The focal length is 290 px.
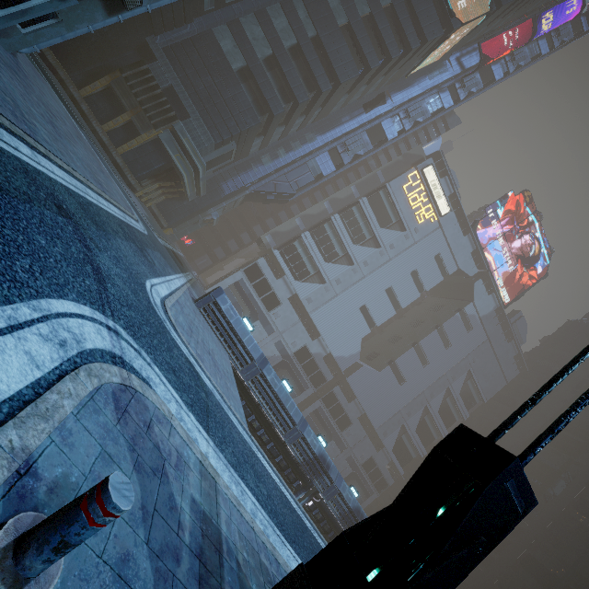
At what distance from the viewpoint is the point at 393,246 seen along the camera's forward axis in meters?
52.5

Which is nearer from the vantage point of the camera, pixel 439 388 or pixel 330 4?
pixel 330 4

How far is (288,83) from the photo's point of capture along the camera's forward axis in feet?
93.0

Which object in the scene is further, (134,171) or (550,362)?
(550,362)

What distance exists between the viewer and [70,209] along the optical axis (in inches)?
251

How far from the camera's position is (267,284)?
153 feet

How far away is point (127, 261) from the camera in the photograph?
845 centimetres

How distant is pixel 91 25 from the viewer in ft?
37.1

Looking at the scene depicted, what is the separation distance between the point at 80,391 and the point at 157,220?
114 feet

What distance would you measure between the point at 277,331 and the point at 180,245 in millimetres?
25528

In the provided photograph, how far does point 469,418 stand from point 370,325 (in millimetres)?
35858

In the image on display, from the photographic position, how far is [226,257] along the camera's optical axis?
58250 millimetres

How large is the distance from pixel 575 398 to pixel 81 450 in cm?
8602

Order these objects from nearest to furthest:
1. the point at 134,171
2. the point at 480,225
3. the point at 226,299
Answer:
1. the point at 226,299
2. the point at 134,171
3. the point at 480,225

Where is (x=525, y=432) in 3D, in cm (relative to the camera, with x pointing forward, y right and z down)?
(6056, 4760, 2829)

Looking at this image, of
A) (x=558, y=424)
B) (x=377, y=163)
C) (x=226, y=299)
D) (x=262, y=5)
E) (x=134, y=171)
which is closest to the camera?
(x=558, y=424)

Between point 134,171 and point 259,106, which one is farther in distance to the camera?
point 259,106

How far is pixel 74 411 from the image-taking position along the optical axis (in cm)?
276

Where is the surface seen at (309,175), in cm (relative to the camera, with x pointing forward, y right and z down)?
(4188, 216, -1695)

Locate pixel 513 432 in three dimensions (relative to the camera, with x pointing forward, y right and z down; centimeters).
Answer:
(6175, 4602, 2885)

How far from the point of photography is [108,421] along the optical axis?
3.15 metres

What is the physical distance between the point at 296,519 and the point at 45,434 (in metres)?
9.02

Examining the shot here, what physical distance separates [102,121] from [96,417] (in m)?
29.4
